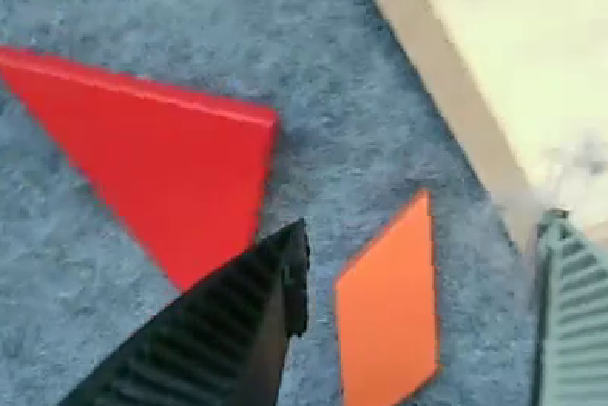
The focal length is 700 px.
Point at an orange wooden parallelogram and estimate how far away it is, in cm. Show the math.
Pixel: (388, 318)
Edges: (335, 317), (437, 311)
Size in the image = sqrt((437 - 335)**2 + (317 - 311)**2) = 102 px
Actual size ~ 2.6 cm
Distance from the camera = focal length * actual size / size in the image = 700 * 2.6 / 102 = 17.8 cm
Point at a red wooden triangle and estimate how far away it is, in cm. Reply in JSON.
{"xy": [148, 144], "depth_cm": 16.6}
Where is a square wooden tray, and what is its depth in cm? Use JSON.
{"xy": [432, 39], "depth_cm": 15.5}
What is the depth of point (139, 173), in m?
0.17
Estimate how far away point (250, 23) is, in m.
0.16
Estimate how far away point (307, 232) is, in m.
0.18
